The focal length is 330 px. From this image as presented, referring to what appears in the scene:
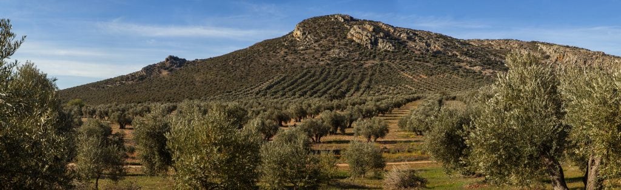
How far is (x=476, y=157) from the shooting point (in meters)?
21.3

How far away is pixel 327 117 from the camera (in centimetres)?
7225

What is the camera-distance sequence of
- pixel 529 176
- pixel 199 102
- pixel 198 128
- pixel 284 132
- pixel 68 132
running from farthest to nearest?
pixel 199 102 > pixel 284 132 > pixel 68 132 > pixel 198 128 > pixel 529 176

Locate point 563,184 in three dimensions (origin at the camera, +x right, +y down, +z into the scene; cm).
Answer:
(1550, 551, 2044)

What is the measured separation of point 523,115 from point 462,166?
13.5 metres

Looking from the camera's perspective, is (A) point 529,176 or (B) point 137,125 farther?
(B) point 137,125

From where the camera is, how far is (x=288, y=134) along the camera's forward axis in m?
50.2

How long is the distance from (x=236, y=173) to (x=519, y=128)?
57.7ft

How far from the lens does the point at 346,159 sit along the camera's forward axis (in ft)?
150

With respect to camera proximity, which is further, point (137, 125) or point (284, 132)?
point (284, 132)

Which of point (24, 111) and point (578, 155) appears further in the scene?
point (578, 155)

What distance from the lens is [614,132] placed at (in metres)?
16.4

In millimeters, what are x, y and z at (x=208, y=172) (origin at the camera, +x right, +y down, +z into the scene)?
(-6699, 5069, 21891)

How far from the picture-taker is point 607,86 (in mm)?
17281

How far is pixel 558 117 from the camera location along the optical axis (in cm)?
2047

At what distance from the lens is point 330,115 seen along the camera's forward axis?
72938mm

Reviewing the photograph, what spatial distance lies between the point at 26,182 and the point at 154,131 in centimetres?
1697

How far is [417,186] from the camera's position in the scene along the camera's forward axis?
34062 millimetres

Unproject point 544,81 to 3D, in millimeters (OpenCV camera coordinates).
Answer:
(15267, -889, 21750)

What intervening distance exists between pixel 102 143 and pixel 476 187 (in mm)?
48991

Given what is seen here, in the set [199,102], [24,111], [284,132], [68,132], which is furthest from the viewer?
[199,102]

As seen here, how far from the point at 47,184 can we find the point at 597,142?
27.5m

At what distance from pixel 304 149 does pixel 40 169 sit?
21.8 meters
